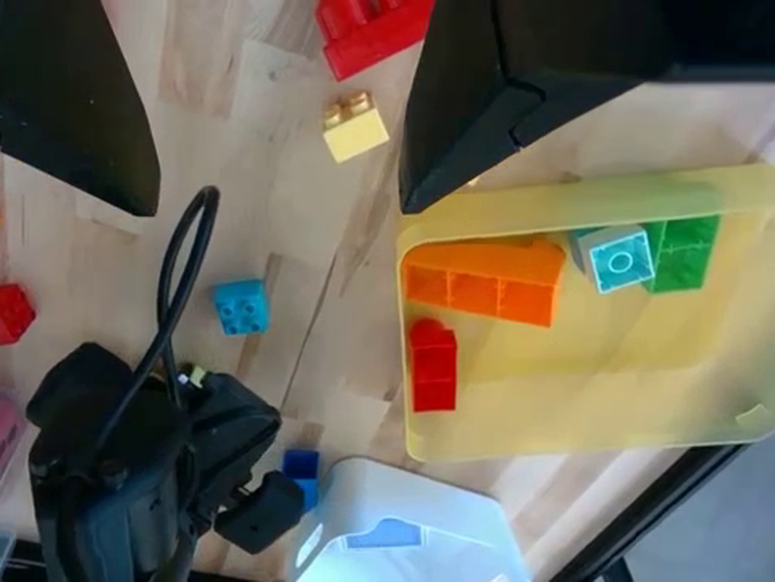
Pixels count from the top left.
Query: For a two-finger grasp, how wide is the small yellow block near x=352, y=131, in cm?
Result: 3.3
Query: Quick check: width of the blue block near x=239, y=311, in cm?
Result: 3.7
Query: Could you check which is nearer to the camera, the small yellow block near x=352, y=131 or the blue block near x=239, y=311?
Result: small yellow block
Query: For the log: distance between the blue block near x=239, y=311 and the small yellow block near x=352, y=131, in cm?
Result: 15.1
